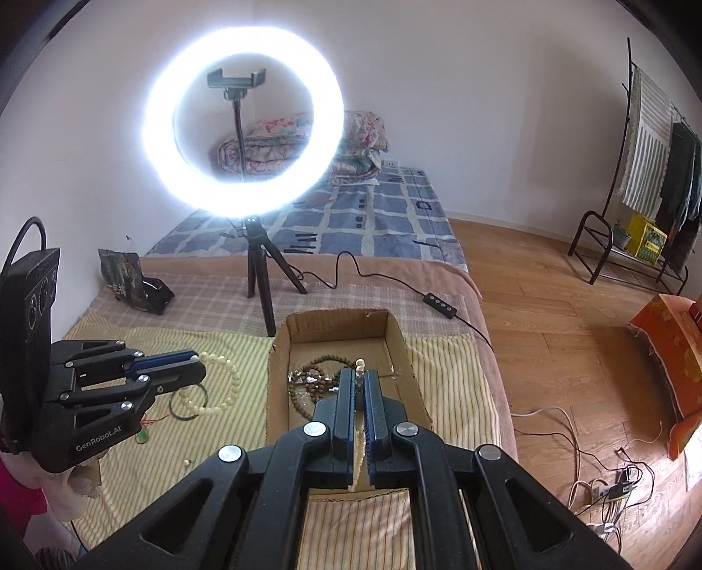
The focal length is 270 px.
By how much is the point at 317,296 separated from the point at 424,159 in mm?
1315

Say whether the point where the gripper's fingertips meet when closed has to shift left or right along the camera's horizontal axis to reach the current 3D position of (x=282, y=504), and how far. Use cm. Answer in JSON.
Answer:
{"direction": "left", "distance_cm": 1.7}

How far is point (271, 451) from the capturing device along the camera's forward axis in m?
0.069

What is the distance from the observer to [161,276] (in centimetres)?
57.8

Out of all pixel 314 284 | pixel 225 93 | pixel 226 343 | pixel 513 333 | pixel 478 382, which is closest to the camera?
pixel 225 93

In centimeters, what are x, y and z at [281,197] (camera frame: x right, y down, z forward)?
(-9.6, -14.3, 33.2)

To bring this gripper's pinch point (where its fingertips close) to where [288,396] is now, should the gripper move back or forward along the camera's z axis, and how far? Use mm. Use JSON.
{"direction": "forward", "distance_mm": 228}

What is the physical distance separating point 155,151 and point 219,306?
330 millimetres

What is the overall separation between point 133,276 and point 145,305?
0.231 feet

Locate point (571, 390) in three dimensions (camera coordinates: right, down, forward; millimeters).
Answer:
(768, 301, 681)

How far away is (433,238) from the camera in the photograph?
0.744 metres

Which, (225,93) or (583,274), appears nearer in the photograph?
(225,93)

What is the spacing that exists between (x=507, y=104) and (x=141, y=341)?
1.907 meters

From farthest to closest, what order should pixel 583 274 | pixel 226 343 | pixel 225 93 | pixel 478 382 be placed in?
1. pixel 583 274
2. pixel 226 343
3. pixel 478 382
4. pixel 225 93

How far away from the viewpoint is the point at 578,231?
1238mm

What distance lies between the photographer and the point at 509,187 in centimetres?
140.0

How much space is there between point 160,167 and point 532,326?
47.70 inches

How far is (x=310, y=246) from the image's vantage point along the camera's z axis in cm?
69.7

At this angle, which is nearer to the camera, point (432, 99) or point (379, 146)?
point (379, 146)

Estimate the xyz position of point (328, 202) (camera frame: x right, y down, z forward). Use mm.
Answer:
(-89, -374, 936)

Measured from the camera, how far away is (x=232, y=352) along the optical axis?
0.414 meters

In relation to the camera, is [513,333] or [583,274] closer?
[513,333]

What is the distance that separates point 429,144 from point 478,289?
2.971 feet

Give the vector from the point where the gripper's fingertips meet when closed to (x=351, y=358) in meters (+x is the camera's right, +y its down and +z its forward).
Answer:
(-0.004, 0.044, 0.279)

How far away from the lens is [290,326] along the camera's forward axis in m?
0.406

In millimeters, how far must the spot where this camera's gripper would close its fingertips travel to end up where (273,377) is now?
228

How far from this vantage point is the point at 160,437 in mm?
288
